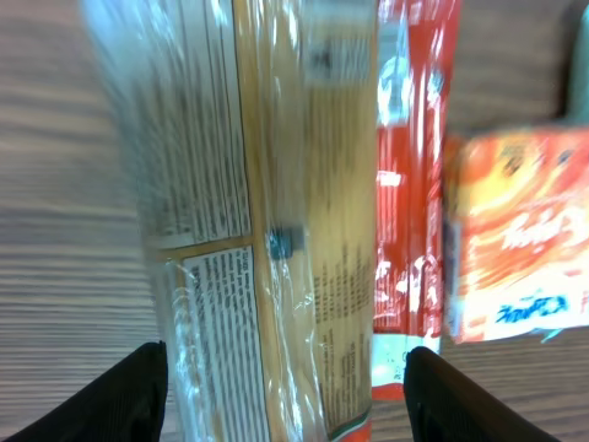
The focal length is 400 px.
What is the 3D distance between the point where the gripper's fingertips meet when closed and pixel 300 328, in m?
0.03

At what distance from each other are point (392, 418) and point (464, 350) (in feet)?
0.15

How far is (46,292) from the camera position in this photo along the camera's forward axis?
14.9 centimetres

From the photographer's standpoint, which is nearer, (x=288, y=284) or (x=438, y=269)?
(x=288, y=284)

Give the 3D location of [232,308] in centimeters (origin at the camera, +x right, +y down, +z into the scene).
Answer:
(-1.9, 2.6, 11.9)

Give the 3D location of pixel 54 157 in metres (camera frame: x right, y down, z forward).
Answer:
(-0.081, -0.021, 0.133)

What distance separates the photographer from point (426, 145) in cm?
13.3

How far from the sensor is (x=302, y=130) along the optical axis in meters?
0.11

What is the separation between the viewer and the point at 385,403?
0.604 ft

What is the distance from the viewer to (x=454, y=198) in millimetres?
130

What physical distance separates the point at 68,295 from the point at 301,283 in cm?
9.4

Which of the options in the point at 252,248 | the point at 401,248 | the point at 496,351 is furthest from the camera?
the point at 496,351

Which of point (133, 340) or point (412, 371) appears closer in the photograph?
point (412, 371)

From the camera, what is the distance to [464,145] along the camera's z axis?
4.75 inches

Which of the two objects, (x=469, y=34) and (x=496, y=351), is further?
(x=496, y=351)

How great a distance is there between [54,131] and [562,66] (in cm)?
17.7

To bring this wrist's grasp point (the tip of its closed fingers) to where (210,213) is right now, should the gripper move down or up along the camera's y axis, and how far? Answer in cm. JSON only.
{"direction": "up", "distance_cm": 3.7}

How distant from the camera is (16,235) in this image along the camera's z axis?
14.1 centimetres

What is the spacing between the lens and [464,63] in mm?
137

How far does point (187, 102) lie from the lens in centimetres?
10.1

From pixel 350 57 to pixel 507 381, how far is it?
0.544 feet

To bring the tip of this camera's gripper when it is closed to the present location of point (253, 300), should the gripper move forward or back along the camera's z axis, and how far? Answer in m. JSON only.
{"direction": "forward", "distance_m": 0.025}

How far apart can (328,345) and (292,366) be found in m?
0.01

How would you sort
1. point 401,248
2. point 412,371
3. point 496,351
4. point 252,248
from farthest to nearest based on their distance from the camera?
1. point 496,351
2. point 401,248
3. point 252,248
4. point 412,371

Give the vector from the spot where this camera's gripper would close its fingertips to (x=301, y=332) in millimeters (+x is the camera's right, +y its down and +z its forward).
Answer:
(3, 1, 32)

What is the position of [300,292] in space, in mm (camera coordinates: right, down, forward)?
(2, 22, 122)

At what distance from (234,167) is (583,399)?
0.675 ft
